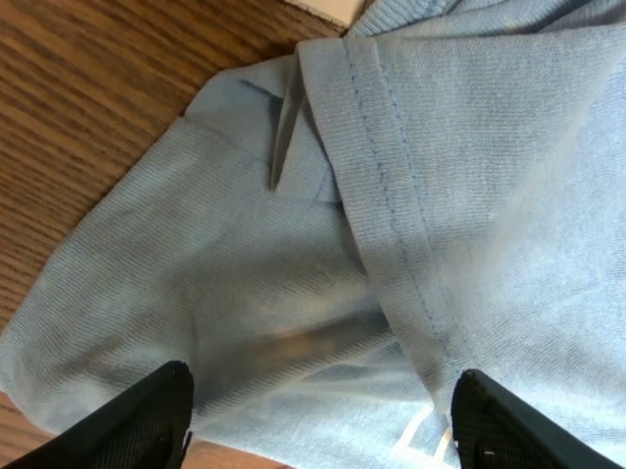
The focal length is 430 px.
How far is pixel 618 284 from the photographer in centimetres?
12.1

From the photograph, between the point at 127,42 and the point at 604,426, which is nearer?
the point at 127,42

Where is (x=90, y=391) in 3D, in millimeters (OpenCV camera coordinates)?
(-63, 44, 120)

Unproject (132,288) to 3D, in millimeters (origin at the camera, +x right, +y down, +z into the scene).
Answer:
(-48, 14, 114)

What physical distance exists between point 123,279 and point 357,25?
0.087m

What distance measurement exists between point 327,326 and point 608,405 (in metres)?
0.097

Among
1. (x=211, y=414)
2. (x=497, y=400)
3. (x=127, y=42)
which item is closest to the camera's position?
(x=497, y=400)

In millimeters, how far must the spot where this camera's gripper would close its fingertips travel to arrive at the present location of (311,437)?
54

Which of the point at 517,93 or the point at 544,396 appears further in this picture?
the point at 544,396

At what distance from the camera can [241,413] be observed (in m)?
0.130

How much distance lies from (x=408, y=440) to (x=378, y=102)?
0.388ft

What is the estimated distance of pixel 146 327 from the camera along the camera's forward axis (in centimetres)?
11.7

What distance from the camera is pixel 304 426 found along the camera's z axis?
0.136 m

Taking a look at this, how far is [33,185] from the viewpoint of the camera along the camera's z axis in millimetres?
110

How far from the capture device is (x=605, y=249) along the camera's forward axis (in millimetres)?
117

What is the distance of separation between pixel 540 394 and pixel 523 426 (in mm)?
75

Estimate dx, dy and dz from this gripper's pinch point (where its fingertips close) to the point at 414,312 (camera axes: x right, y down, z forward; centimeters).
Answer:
(2.2, -1.6, 0.5)

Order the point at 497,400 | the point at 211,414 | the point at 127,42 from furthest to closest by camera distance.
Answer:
the point at 211,414 > the point at 127,42 > the point at 497,400

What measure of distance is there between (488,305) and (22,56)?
12.9cm

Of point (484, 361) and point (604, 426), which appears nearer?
point (484, 361)

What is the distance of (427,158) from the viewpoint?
84 millimetres

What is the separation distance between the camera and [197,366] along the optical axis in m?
0.121

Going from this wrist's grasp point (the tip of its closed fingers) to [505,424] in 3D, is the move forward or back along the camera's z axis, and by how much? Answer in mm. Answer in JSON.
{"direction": "back", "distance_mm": 26}

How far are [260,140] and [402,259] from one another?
0.151ft

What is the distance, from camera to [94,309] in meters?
0.115

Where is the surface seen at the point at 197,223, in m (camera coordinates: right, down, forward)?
(-0.029, -0.003, 0.109)

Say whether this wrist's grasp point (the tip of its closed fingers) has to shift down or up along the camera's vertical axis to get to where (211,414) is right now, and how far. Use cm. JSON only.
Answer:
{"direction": "down", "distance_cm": 1.9}
